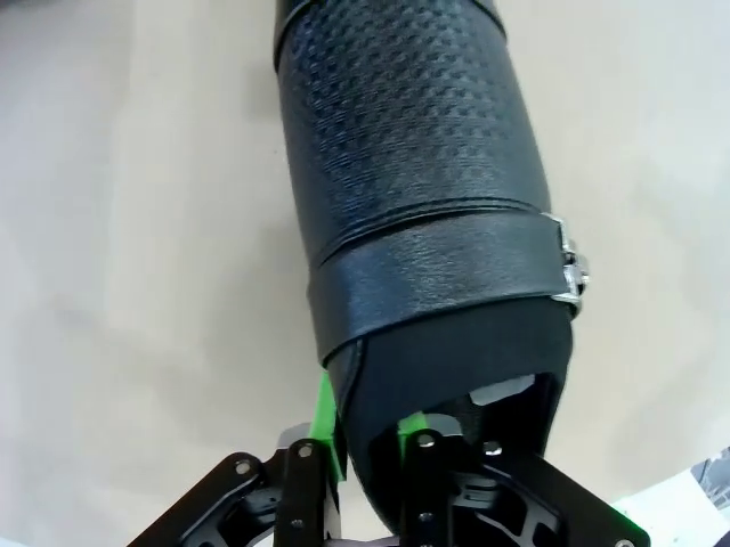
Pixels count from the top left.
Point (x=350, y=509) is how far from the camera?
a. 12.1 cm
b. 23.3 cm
b
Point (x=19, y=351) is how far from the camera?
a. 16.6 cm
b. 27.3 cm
a
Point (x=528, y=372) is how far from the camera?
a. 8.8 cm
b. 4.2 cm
a
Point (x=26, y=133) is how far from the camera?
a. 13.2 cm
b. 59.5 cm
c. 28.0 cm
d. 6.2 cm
a
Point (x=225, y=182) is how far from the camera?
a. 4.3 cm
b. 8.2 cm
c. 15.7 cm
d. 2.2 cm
c
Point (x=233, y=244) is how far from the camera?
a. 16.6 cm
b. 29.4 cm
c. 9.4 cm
a
